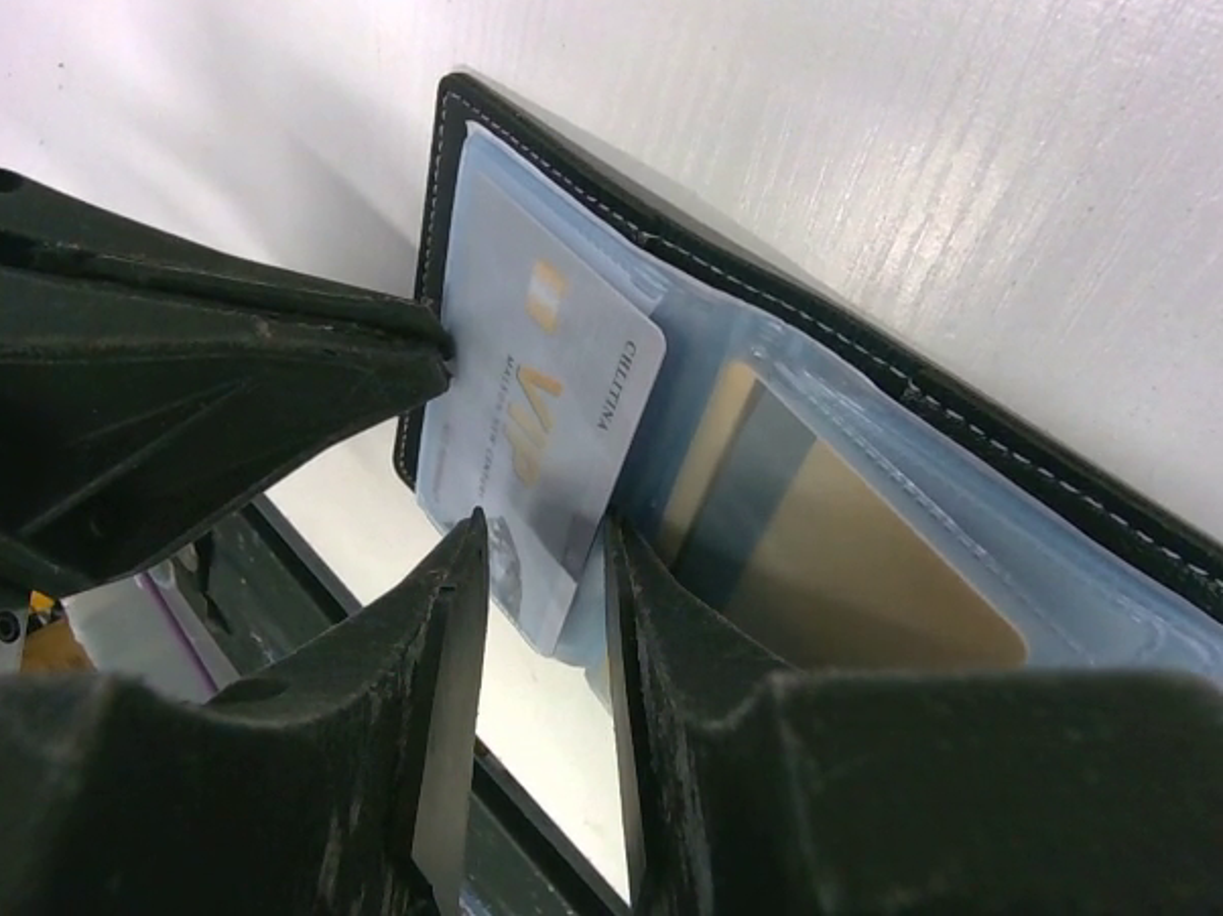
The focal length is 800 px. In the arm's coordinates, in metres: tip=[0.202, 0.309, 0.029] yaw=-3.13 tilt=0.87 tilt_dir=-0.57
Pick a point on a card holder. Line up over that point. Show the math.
Card holder: at (805, 453)
Spot straight below the gripper: (562, 529)
Gap right in the picture ~ 0.046 m
Gap up in the picture ~ 0.030 m
Picture right, in the arm's axes = (cos(yaw), sin(yaw)) = (cos(-3.13), sin(-3.13)) = (-1.000, -0.012)
Picture up, in the arm's axes = (-sin(yaw), cos(yaw)) = (0.012, -1.000)
Move = gap right * picture right + gap up * picture up = 0.046 * (-1.000, -0.012) + 0.030 * (0.012, -1.000) = (-0.046, -0.031) m
Target = tip + move = (0.202, 0.309) + (-0.046, -0.031) = (0.156, 0.278) m
Length of the move = sqrt((-0.046)**2 + (-0.031)**2) = 0.055 m
Lined up before moving (within 0.02 m)? 0.055 >= 0.02, so no
